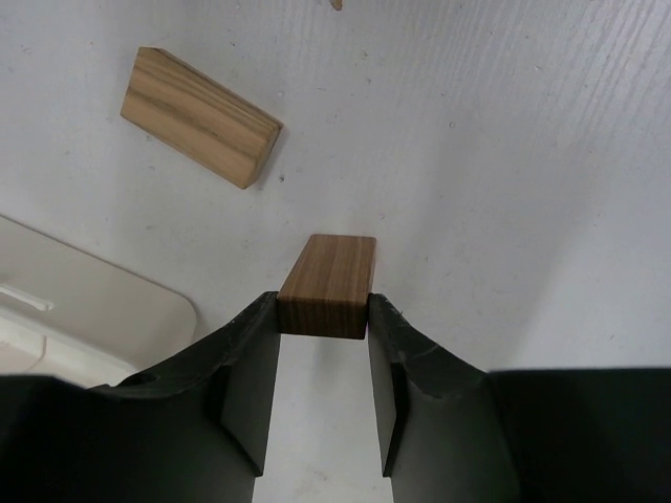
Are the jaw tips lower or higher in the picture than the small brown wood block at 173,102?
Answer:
In the picture, the jaw tips appear lower than the small brown wood block at 173,102.
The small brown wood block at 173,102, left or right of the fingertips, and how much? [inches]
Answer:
Estimate: 2.3 inches to the left.
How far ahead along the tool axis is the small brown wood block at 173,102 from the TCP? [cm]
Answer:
6.6 centimetres or so.
